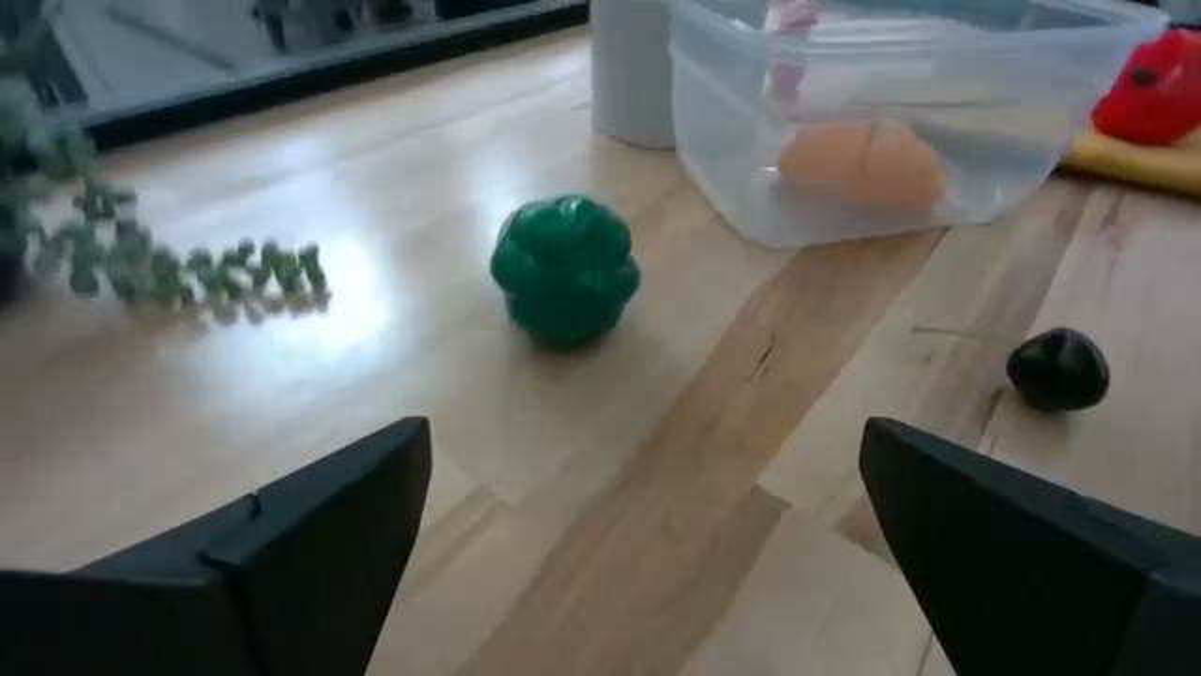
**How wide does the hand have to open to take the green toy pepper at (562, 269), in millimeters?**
43 millimeters

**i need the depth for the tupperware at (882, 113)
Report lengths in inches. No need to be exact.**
9 inches

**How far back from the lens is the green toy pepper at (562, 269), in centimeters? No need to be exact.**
18 centimeters

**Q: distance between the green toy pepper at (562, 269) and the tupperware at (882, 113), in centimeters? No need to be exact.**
13 centimeters

